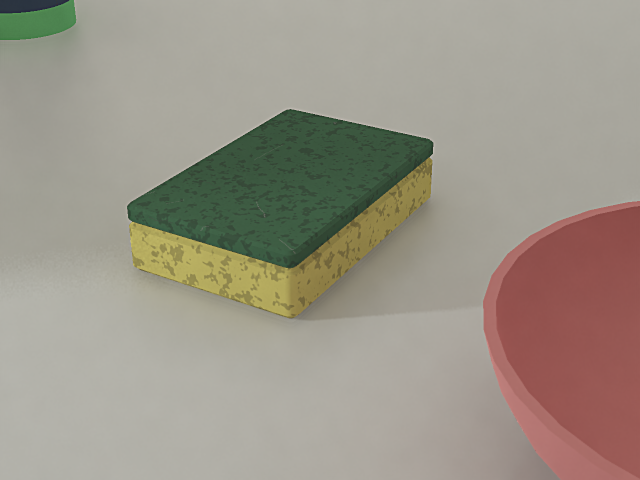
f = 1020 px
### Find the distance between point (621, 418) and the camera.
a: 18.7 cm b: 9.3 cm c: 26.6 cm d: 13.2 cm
c

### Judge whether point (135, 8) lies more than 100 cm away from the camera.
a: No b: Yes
a

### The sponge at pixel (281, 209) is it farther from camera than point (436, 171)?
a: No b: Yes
a

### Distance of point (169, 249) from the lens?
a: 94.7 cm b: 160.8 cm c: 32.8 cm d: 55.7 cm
c

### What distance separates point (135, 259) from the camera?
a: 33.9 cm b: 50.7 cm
a

